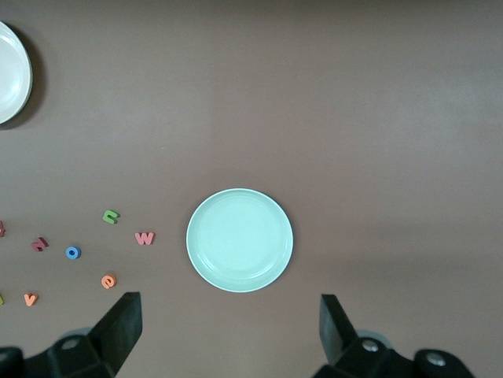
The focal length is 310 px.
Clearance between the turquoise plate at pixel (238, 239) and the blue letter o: 22.3 cm
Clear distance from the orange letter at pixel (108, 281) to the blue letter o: 6.4 cm
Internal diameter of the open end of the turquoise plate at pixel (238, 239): 18.6 cm
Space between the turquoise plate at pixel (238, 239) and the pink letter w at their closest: 7.1 cm
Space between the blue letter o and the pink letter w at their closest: 11.7 cm
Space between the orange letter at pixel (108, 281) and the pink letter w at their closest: 8.9 cm
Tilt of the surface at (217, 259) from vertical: 87°
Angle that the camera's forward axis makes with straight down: 7°
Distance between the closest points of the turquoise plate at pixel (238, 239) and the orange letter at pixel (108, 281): 16.7 cm
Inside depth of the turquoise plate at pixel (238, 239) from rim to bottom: 1.8 cm
